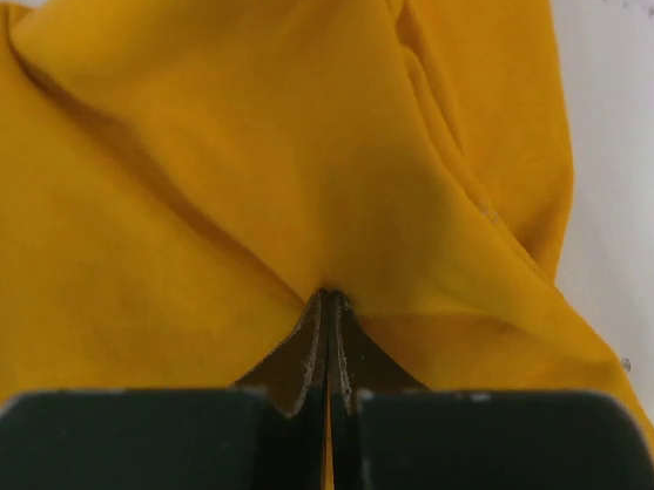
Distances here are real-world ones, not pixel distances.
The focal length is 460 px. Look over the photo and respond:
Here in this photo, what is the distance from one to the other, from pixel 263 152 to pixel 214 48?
0.03 m

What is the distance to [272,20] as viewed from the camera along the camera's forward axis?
0.14 meters

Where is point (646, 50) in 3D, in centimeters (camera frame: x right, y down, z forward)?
(9.4, -5.7, 13.1)

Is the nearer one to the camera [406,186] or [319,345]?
[319,345]

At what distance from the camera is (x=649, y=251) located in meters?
0.14

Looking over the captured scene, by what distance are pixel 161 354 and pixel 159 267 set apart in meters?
0.03

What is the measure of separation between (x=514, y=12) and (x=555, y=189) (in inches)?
2.07

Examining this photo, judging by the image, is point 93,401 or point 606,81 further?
point 606,81

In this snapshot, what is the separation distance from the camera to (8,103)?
0.467 ft

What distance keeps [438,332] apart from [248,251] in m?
0.07

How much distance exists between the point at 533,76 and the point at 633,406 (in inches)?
4.17

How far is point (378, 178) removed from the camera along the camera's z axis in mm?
134

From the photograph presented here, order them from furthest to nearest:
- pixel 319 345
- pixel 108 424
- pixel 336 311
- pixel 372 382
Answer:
pixel 336 311 → pixel 319 345 → pixel 372 382 → pixel 108 424

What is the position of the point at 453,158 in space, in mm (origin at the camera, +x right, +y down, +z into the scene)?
(37, -25, 133)

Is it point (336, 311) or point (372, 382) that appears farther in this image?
point (336, 311)

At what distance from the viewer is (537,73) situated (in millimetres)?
131

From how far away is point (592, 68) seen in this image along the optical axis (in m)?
0.13

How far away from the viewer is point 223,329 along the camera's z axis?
0.484ft

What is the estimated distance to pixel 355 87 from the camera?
132mm

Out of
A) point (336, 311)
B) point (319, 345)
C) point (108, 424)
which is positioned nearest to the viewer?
point (108, 424)

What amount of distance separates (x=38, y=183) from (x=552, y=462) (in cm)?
16.0

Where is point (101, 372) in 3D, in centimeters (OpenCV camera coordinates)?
(-7.4, 4.2, 15.1)

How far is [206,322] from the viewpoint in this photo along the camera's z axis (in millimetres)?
147
